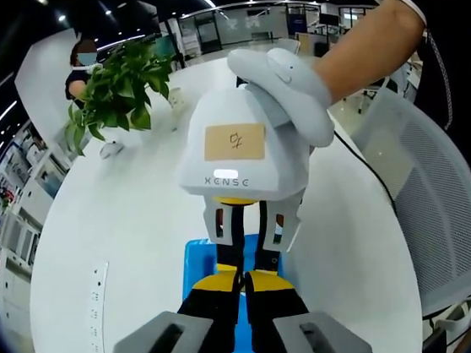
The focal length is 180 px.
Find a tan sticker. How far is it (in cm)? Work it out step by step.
Location: (235, 141)
Endpoints: (205, 143), (264, 141)
Span in pixels = √((264 − 205)² + (143 − 141)²) = 59 px
Actual span ≈ 2.5 cm
Distance = focal length × actual span / span in pixels = 180 × 2.5 / 59 = 7.6 cm
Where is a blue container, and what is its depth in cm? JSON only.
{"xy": [199, 261], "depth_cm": 23.8}
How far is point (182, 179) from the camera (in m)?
0.078
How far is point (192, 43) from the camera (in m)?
3.904
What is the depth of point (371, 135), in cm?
32.5
